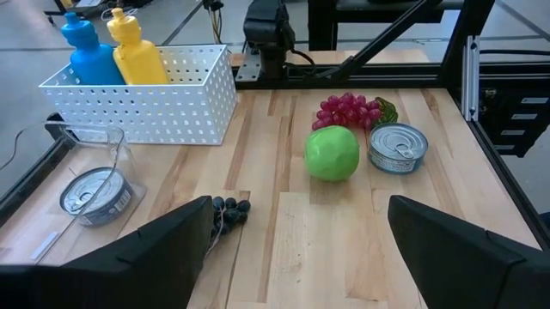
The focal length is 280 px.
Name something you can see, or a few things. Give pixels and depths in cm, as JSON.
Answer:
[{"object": "green apple", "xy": [332, 154], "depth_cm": 37.3}]

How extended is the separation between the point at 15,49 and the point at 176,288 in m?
4.651

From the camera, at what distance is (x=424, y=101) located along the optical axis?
0.545m

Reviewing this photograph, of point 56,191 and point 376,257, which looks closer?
point 376,257

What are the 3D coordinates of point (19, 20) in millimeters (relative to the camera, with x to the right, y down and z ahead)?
(-3771, -2001, 4037)

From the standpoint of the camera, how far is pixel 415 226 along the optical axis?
8.9 centimetres

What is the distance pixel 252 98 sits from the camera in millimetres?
596

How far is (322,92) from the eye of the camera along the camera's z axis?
1.947 ft

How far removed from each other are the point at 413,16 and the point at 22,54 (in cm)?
426.1

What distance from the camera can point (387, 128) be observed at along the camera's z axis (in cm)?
45.1

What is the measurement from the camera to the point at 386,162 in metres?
0.415

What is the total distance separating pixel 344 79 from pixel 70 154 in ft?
1.817

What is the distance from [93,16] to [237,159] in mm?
4853

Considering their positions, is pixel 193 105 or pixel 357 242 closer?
pixel 357 242

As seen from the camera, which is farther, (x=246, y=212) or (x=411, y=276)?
(x=246, y=212)

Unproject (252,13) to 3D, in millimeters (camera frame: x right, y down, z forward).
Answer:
(-48, -270, 520)

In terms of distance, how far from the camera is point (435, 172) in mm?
419

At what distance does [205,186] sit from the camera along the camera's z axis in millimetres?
433
